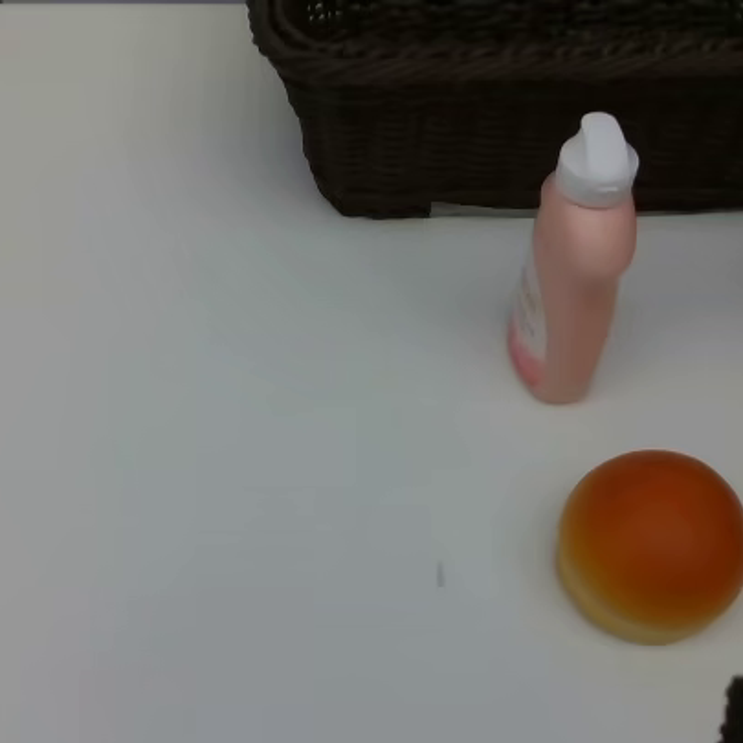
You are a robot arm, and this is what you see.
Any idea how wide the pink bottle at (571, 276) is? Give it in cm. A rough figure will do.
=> About 4 cm.
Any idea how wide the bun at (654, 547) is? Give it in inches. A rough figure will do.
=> About 3 in.
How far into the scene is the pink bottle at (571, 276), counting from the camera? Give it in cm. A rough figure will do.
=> About 42 cm.
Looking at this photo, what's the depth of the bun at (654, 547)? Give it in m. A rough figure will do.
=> About 0.39 m.
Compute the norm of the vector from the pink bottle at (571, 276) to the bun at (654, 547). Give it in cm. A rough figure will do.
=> About 11 cm.
